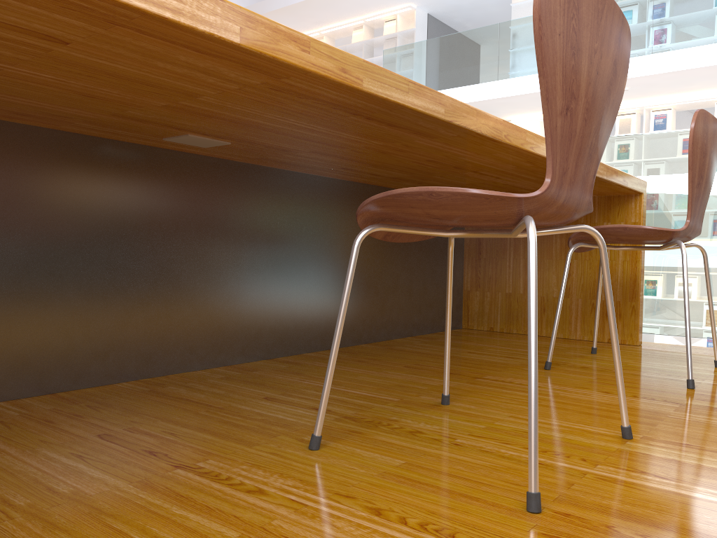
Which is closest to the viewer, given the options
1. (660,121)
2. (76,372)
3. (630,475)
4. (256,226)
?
(630,475)

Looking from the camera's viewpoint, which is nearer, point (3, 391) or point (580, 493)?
point (580, 493)

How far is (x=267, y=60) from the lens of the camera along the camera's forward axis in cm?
81

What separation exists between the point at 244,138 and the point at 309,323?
29.5 inches

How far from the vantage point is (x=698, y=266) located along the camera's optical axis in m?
2.28

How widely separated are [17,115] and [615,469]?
120 centimetres

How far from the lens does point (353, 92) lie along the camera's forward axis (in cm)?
96

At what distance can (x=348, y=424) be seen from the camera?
3.68 ft

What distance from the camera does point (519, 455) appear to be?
0.97m

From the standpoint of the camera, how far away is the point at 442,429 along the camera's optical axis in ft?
3.64

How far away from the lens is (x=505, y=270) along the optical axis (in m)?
2.59

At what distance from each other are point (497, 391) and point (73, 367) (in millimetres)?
946

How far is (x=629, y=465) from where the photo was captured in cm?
93

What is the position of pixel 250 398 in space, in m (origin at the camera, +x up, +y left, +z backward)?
(-0.27, 0.23, -1.31)

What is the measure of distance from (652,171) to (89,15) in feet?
7.24

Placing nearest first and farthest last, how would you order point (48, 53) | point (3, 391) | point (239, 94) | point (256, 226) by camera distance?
1. point (48, 53)
2. point (239, 94)
3. point (3, 391)
4. point (256, 226)

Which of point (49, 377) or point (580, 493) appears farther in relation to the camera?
point (49, 377)

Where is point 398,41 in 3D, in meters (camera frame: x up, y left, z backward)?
(3.73, -0.66, -10.20)

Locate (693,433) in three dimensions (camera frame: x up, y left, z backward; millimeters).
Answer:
(-296, -604, -1119)

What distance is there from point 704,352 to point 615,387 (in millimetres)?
862

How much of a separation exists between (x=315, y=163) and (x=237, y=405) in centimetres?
73

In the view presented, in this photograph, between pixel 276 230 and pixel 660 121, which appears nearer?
pixel 276 230

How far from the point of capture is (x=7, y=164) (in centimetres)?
123
